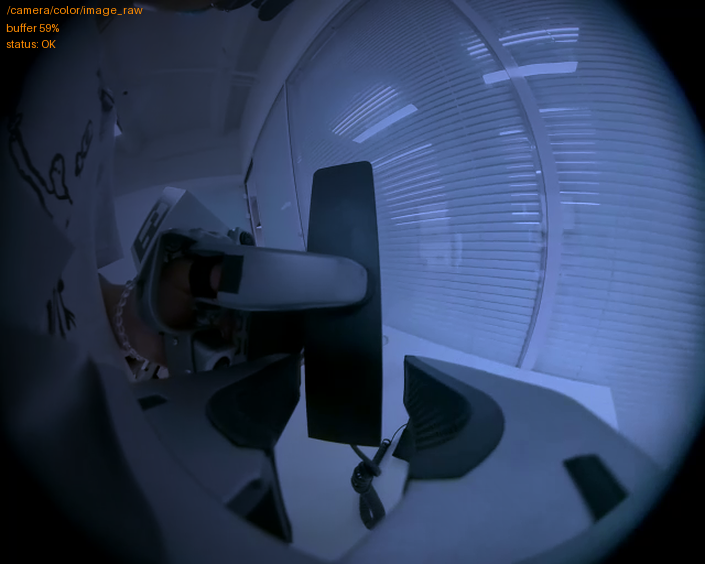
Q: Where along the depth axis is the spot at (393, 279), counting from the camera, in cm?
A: 58 cm.
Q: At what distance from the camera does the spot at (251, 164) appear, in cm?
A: 181 cm.
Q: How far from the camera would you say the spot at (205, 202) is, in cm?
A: 203 cm.
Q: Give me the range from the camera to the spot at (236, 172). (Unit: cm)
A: 219 cm.
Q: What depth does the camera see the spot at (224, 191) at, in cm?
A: 216 cm.
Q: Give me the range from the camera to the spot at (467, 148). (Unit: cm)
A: 29 cm.
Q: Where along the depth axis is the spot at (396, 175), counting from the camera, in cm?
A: 46 cm.
